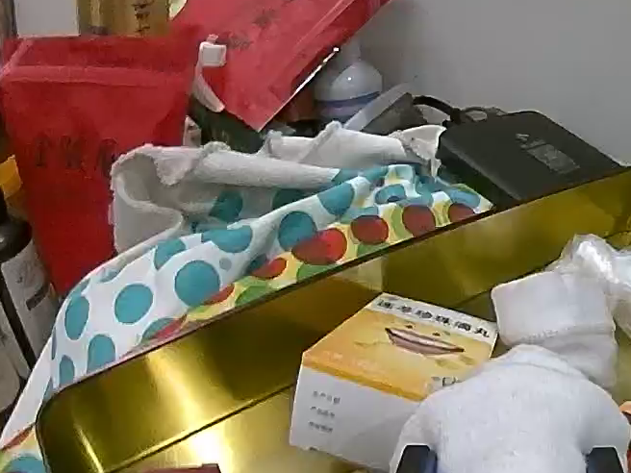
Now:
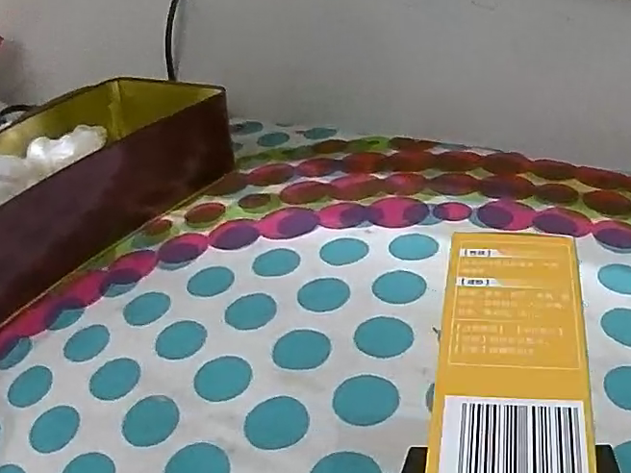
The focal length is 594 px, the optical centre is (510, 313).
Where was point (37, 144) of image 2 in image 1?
[592, 246]
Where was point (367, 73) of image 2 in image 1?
out of view
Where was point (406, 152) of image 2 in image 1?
out of view
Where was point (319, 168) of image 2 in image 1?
out of view
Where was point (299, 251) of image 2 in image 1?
out of view
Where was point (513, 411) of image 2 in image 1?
out of view
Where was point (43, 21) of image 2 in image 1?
out of view
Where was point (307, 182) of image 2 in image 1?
out of view
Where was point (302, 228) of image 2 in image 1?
out of view
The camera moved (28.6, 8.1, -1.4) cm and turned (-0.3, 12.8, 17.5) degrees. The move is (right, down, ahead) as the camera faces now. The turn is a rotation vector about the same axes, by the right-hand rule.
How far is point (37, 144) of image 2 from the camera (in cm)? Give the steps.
Same point in image 1: (592, 246)
Lens distortion: too large to triangulate
Estimated depth ≈ 29.1 cm
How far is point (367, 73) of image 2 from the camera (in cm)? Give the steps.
Same point in image 1: out of view, so can't triangulate
Estimated depth ≈ 38.5 cm
